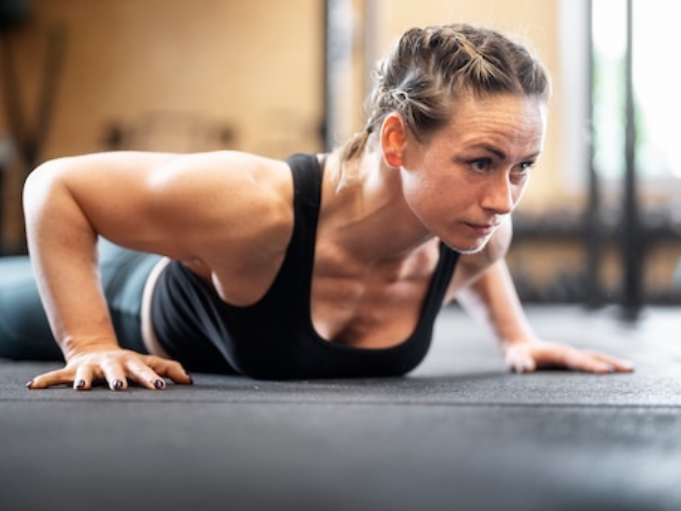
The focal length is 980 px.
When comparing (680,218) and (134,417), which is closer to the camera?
(134,417)

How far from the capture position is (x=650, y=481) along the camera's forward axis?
36.5 inches

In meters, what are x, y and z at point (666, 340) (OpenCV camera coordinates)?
(0.90, 0.23, 2.71)

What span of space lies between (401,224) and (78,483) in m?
0.79

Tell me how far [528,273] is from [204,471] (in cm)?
602

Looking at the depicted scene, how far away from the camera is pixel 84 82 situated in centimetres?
744

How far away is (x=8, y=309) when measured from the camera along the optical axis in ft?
6.67

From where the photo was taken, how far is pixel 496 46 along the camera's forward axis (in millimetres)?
1405

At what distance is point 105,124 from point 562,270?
354 centimetres

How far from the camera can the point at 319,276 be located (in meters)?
1.58

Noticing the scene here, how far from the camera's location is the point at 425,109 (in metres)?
1.38

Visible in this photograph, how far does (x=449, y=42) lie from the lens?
1411mm

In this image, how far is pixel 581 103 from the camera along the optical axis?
7.06 metres

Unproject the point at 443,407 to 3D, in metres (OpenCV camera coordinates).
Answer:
(0.12, 0.17, 1.13)

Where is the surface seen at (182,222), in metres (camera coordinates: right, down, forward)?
(-0.24, -0.05, 1.47)

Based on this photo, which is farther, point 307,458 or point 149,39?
point 149,39

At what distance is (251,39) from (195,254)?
6077 millimetres

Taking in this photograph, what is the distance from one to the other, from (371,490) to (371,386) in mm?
543

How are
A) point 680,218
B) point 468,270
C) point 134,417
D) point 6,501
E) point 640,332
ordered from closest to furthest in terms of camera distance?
point 6,501, point 134,417, point 468,270, point 640,332, point 680,218

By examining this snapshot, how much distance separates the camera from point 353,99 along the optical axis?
7.32m

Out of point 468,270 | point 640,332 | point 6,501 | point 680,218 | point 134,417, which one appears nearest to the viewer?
point 6,501

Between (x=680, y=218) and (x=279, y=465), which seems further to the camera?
(x=680, y=218)

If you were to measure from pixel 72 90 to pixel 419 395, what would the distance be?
6.67 metres
